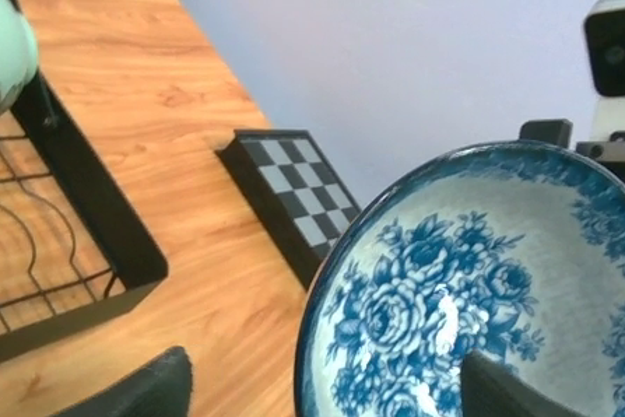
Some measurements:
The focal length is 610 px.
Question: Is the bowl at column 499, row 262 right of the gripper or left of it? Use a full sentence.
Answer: The bowl at column 499, row 262 lies to the gripper's right.

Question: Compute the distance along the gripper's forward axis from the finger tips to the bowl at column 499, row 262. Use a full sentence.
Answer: The gripper's remaining advance to be level with the bowl at column 499, row 262 is 4cm.

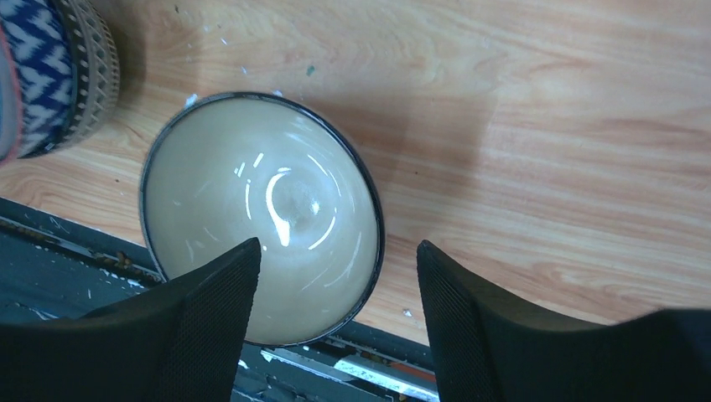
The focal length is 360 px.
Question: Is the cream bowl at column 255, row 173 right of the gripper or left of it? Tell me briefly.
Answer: The cream bowl lies to the gripper's left.

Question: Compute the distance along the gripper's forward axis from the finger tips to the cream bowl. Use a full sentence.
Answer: The gripper's remaining advance to be level with the cream bowl is 7cm.

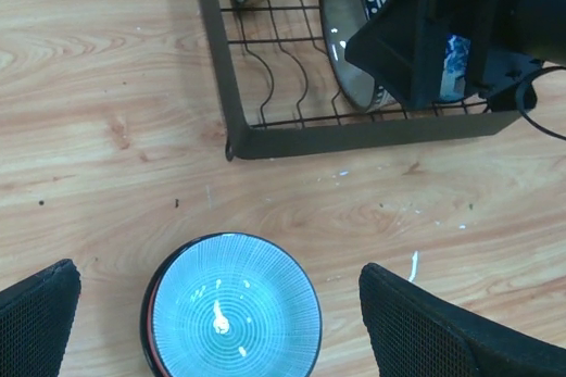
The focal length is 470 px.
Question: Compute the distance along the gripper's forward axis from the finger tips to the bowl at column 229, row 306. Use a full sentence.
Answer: The gripper's remaining advance to be level with the bowl at column 229, row 306 is 8cm.

